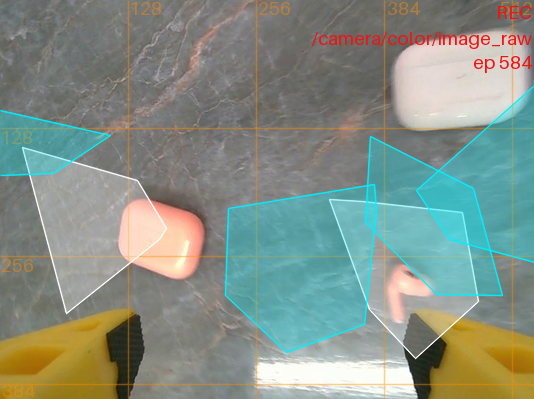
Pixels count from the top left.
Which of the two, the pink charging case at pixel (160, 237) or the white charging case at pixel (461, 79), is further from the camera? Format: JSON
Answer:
{"result": "pink charging case"}
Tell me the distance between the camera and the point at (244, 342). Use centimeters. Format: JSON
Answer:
{"result_cm": 22.1}
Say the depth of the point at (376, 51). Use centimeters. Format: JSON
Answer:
{"result_cm": 18.9}
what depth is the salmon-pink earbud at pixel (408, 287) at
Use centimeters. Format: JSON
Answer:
{"result_cm": 17.6}
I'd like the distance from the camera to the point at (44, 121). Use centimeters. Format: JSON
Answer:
{"result_cm": 27.0}
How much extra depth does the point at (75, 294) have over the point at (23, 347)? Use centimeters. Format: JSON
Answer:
{"result_cm": 19.4}
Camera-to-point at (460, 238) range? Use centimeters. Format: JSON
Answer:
{"result_cm": 17.8}
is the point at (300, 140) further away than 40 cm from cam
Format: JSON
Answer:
{"result": false}
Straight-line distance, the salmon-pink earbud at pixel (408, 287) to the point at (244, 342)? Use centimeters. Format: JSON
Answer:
{"result_cm": 11.1}
